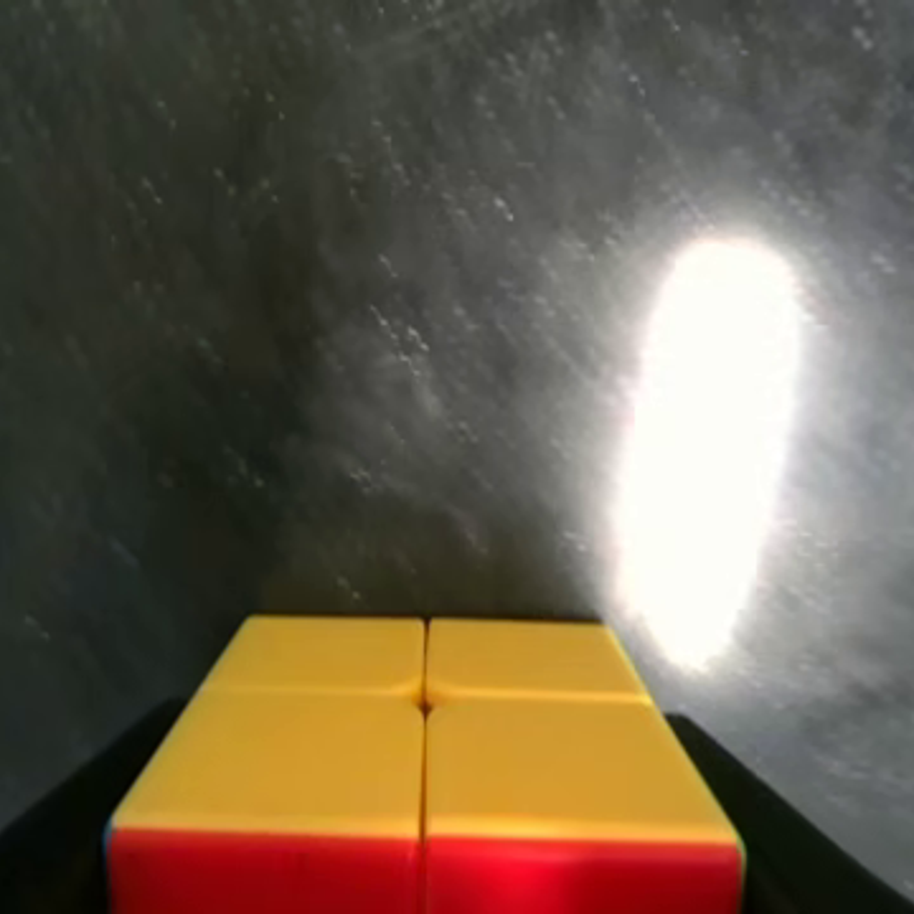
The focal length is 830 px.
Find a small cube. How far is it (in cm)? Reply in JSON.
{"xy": [440, 778], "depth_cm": 7.3}
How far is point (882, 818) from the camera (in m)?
0.12
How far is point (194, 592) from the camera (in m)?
0.11
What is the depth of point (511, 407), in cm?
10.7
